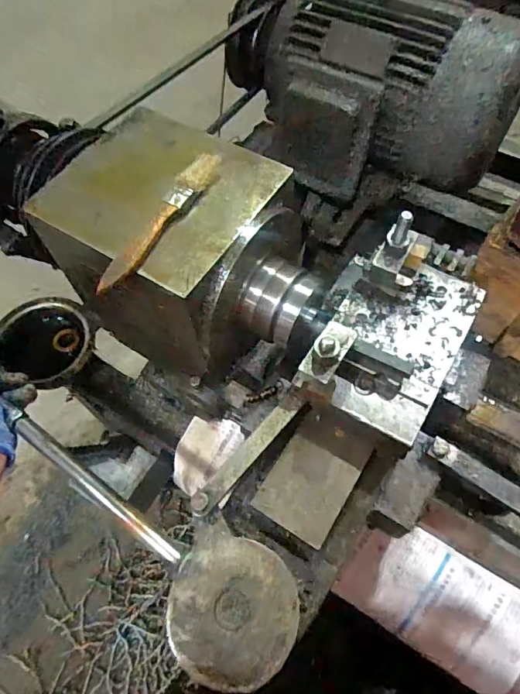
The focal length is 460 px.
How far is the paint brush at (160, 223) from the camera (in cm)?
36.1
